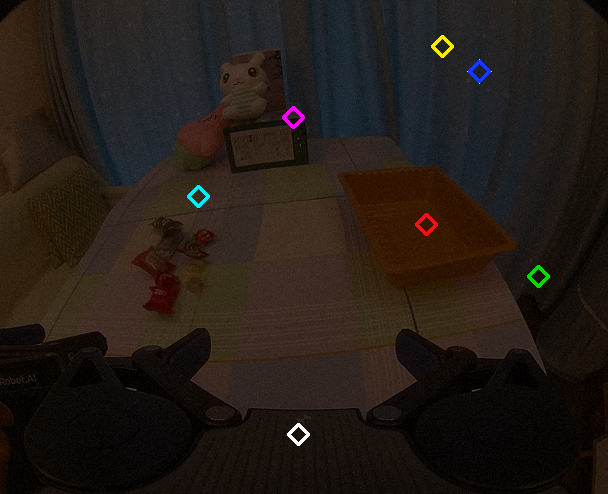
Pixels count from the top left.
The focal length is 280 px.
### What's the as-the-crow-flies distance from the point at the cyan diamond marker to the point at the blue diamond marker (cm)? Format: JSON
{"estimate_cm": 94.3}

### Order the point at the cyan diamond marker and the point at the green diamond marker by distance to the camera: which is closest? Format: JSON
{"estimate": "point at the cyan diamond marker"}

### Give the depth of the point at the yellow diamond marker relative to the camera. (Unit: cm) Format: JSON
{"estimate_cm": 63.0}

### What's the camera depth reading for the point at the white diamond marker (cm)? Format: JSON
{"estimate_cm": 5.1}

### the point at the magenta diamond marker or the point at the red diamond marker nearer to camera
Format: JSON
{"estimate": "point at the red diamond marker"}

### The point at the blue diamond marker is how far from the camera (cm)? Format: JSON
{"estimate_cm": 63.6}

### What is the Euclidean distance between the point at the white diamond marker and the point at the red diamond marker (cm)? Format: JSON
{"estimate_cm": 49.3}

